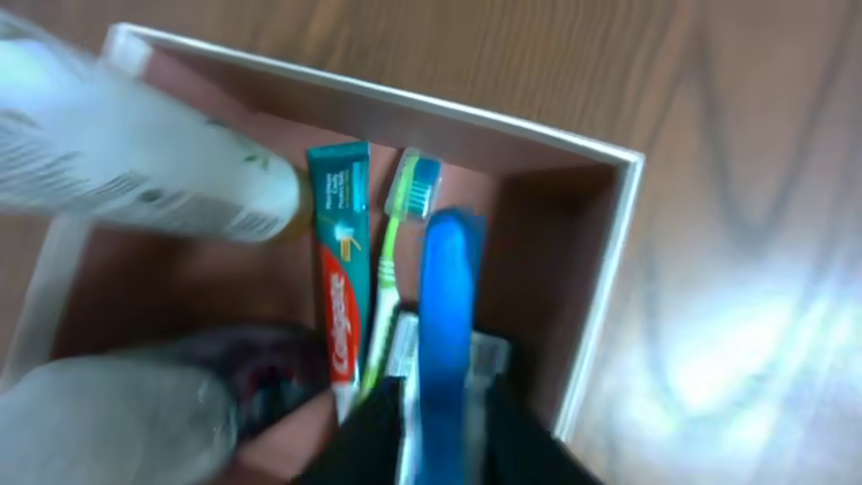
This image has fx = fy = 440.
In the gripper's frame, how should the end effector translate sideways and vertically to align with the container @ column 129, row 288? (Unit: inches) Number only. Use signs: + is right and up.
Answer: [-5.8, -1.6]
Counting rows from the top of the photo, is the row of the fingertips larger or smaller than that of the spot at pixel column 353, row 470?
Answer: smaller
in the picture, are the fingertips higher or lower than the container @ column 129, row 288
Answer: lower
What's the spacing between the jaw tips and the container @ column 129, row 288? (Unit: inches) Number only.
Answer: 7.4
